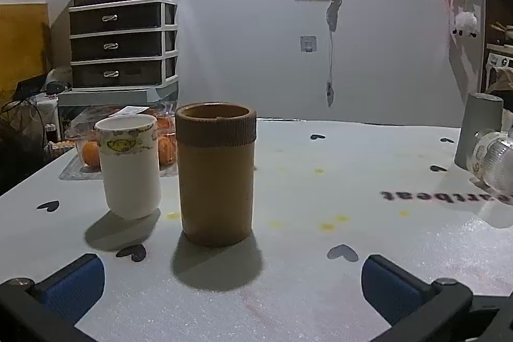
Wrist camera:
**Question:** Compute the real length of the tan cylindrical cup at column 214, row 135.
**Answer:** 136 millimetres

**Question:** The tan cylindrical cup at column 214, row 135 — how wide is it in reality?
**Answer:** 67 millimetres

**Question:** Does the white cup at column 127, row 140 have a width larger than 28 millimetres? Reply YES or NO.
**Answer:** YES

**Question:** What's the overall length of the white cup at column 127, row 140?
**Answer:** 111 millimetres

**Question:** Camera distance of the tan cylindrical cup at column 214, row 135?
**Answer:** 322 millimetres

